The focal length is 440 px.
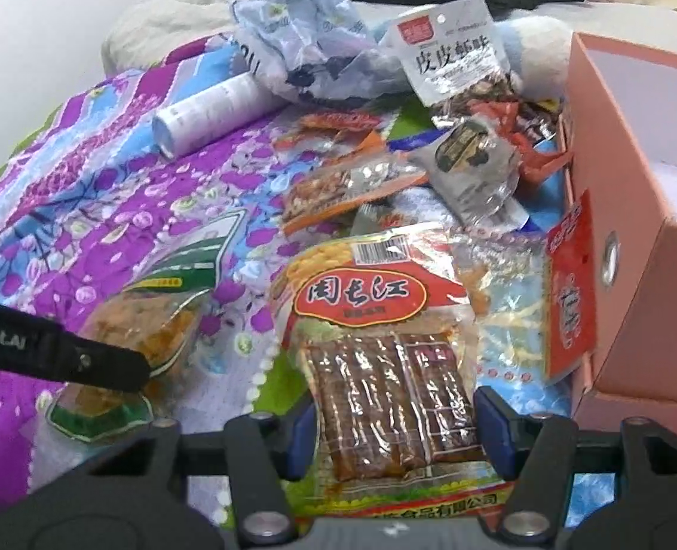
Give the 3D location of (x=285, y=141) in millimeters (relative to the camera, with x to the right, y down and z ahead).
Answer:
(-54, -131, 424)

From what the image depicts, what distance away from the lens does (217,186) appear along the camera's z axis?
0.370 meters

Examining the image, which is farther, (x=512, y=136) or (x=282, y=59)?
(x=282, y=59)

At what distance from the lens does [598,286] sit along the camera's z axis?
174 mm

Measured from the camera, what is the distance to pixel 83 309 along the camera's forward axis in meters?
0.280

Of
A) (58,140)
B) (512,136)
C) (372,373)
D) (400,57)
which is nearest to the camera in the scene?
(372,373)

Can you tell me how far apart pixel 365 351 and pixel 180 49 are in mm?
693

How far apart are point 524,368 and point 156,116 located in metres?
0.415

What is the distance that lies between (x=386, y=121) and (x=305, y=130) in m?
0.081

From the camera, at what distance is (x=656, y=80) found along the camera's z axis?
0.962 feet

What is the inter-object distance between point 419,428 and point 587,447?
58mm

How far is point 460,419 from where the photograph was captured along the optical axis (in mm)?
126

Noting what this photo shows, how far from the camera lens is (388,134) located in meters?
0.410

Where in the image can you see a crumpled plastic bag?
[302,45]

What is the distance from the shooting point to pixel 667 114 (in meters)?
0.307

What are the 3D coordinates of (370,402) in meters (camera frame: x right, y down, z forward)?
(0.009, 0.039, 0.131)

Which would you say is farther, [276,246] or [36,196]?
[36,196]

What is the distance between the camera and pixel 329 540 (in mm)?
53
